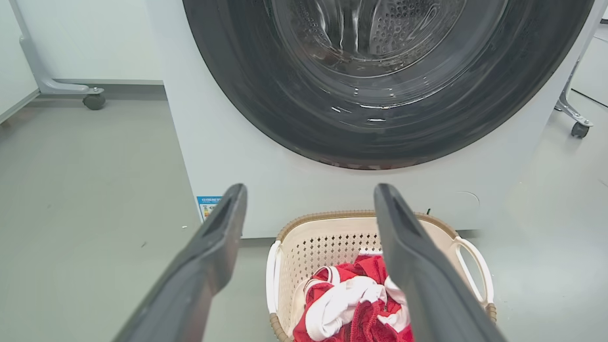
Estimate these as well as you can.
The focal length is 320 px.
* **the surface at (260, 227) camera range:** 649 millimetres.
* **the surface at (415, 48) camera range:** 473 millimetres.
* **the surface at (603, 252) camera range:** 711 millimetres.
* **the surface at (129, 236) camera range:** 722 millimetres.
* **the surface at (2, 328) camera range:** 521 millimetres.
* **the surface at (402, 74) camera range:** 484 millimetres.
